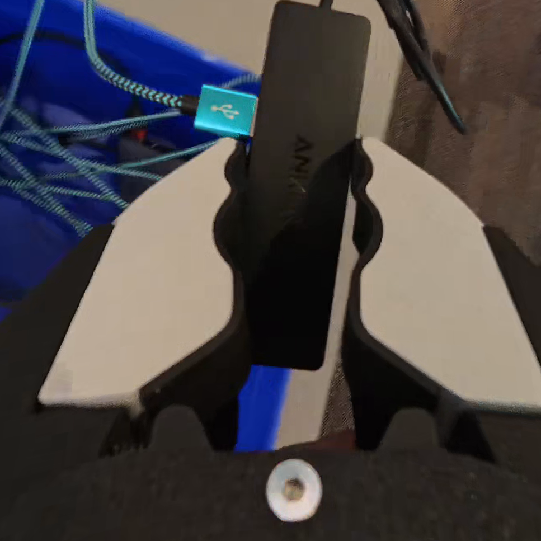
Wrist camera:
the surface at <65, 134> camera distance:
11 in
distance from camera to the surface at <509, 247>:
3 in
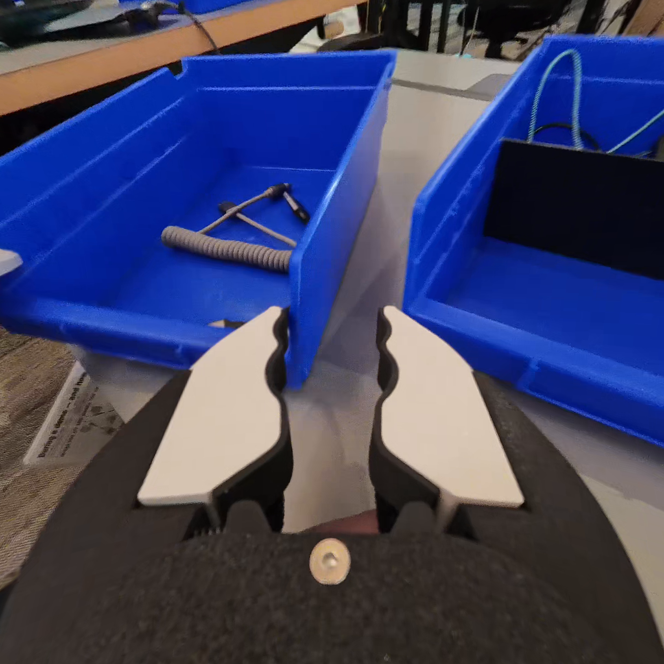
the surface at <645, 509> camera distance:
6 in
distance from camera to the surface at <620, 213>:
8 in
